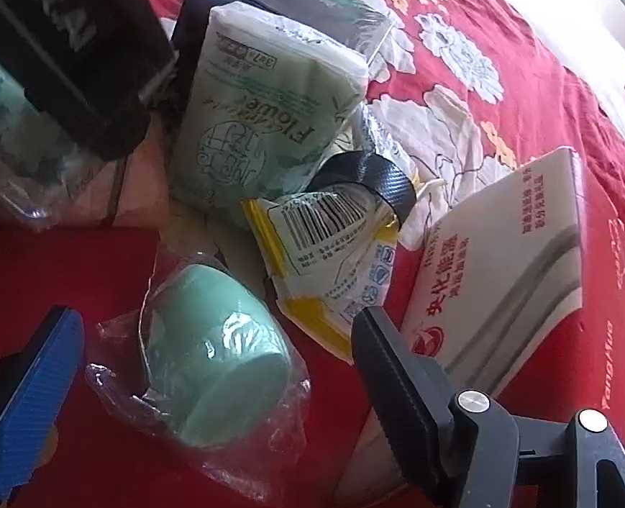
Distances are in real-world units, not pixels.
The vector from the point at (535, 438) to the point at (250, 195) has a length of 11.5cm.
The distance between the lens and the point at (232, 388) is 10.8cm.
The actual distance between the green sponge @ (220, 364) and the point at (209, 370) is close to 0.3cm.
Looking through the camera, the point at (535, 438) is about 7.7cm away.
